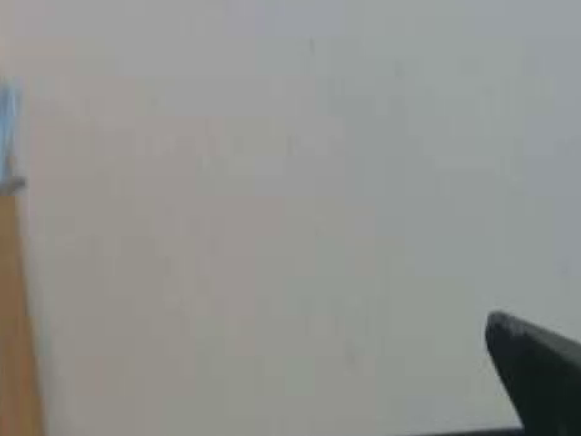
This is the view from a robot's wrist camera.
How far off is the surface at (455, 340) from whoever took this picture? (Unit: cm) The depth is 88.8 cm.
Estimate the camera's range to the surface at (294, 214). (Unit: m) 0.789 m, roughly.
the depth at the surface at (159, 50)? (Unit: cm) Roughly 70.2 cm from the viewpoint.
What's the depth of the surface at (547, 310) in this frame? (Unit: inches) It's 35.5 in away.
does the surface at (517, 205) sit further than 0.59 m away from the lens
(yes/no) Yes
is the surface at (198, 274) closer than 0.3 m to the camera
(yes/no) No
